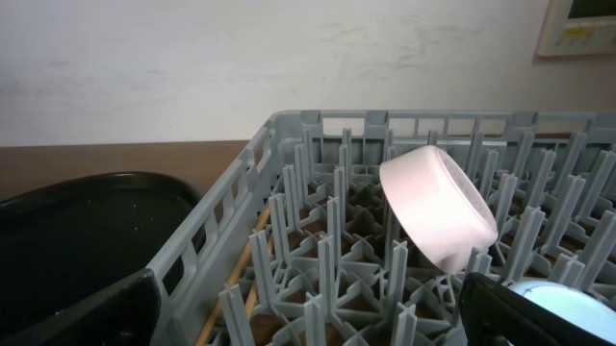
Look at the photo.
Prompt: Find the dishwasher rack and give the pixel.
Response: (288, 125)

Prompt: I need to know which is nearer the camera, the spot at (339, 102) or the white bowl located at (438, 208).
Response: white bowl located at (438, 208)

Prompt: What's the camera depth reading for the spot at (558, 106), in centimeters?
Response: 58.2

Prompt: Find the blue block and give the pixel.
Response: not in view

Prompt: Tell me the distance between the camera and the spot at (458, 236). Report lengths in centimeters.
Response: 23.7

